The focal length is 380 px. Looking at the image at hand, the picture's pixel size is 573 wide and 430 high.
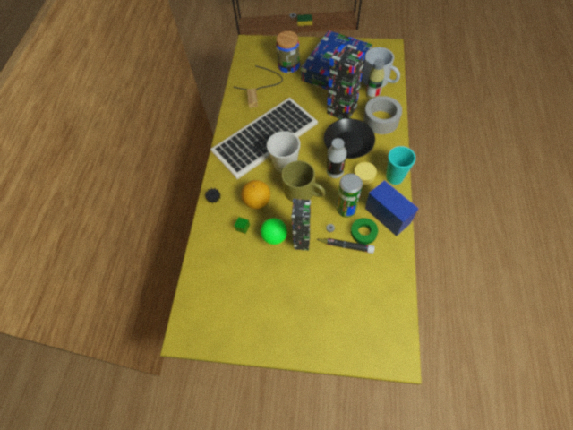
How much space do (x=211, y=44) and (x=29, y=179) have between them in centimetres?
183.3

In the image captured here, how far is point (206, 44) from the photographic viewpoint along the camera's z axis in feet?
7.564

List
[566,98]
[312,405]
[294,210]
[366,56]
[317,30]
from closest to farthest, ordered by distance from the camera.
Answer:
1. [294,210]
2. [366,56]
3. [312,405]
4. [566,98]
5. [317,30]

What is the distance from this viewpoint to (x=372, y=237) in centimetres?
95.0

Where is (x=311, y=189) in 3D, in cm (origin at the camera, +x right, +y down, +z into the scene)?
(6.4, -6.6, 99.2)

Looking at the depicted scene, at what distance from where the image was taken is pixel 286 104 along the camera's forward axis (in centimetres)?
117.5

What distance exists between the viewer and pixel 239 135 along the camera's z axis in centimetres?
112.7

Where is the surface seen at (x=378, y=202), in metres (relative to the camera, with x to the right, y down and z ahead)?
(0.224, -0.029, 0.933)

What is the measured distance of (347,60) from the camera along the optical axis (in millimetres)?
982

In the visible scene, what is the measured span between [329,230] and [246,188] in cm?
23.9

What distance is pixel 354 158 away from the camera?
1.058 metres

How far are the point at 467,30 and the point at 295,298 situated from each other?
2.125m

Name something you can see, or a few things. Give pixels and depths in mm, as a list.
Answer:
- mug [300, 178]: 1061 mm
- keyboard [256, 135]: 1123 mm
- ball [273, 231]: 923 mm
- bottle [336, 159]: 984 mm

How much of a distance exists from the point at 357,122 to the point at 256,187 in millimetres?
378

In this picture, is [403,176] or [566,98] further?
[566,98]

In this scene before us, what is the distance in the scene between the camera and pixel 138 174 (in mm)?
1167

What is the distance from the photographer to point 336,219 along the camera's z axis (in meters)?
1.000

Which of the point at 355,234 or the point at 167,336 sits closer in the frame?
the point at 167,336
